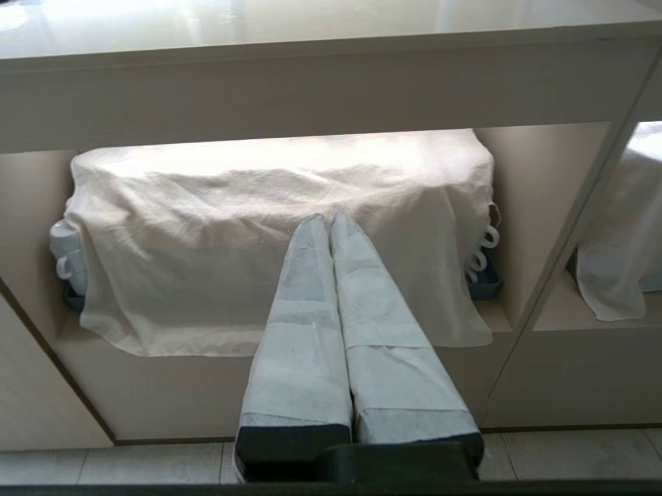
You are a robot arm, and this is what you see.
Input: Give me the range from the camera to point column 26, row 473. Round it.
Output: 97 centimeters
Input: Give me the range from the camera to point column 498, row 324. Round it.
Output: 82 centimeters
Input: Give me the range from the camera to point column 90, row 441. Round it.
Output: 97 centimeters
